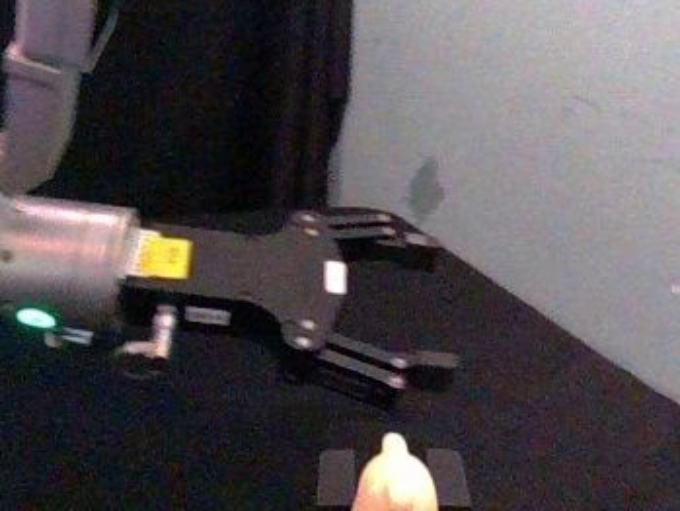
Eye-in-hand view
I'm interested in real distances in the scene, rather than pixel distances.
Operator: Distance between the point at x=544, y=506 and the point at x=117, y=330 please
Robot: 24.8 centimetres.
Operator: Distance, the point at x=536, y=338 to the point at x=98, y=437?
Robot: 33.8 centimetres.
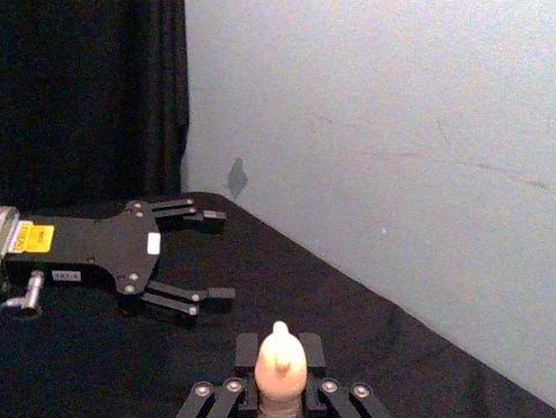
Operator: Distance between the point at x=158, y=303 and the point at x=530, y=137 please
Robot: 32.0 centimetres.
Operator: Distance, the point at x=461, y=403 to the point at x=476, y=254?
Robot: 13.4 centimetres.
